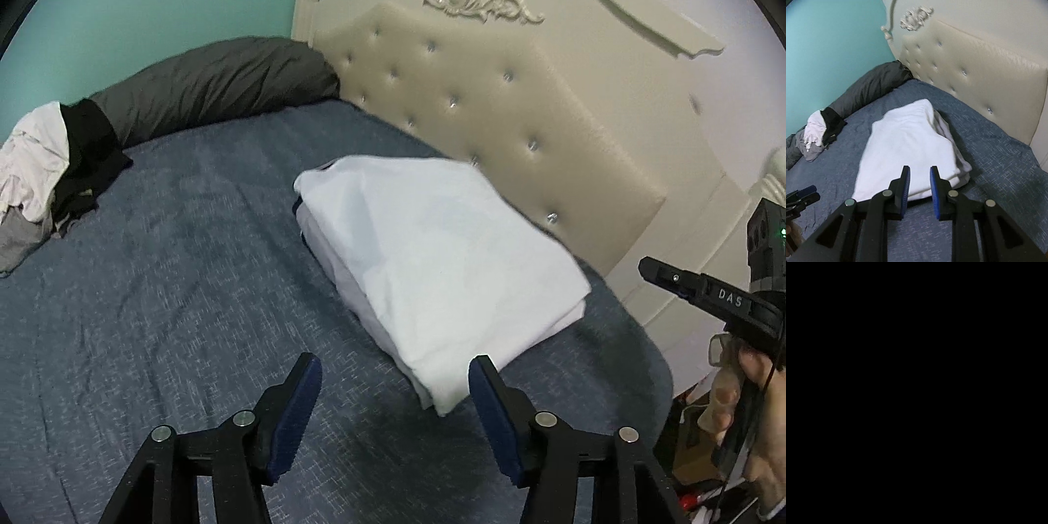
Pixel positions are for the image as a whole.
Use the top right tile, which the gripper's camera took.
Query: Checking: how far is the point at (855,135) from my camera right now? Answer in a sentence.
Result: The depth is 63cm.
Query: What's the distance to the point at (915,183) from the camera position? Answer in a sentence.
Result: I'd estimate 19cm.
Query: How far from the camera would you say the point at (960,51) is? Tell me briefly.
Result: Approximately 27cm.
